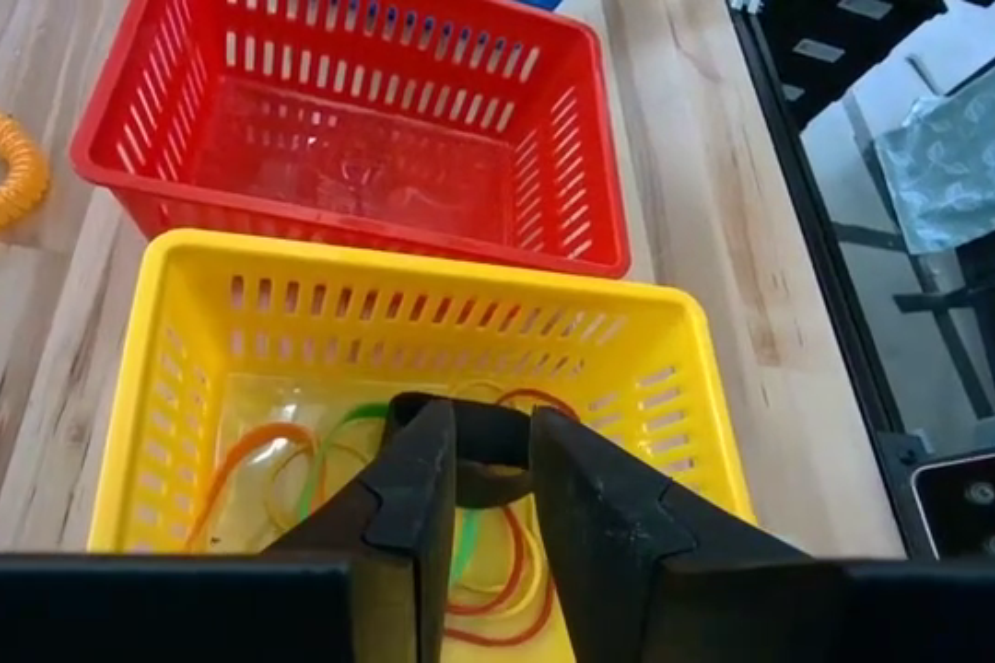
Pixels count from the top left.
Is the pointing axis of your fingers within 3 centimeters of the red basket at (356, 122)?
No.
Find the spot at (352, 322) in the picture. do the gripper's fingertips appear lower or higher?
Lower.
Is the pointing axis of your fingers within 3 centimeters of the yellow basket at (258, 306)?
No.
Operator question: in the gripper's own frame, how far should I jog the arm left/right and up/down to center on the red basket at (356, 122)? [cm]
Left: 4.4 centimeters / up: 5.5 centimeters.
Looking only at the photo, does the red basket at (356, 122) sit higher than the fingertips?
Yes.
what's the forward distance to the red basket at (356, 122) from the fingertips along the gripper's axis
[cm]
About 16.4 centimeters.
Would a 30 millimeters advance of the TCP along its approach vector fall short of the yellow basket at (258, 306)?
Yes.
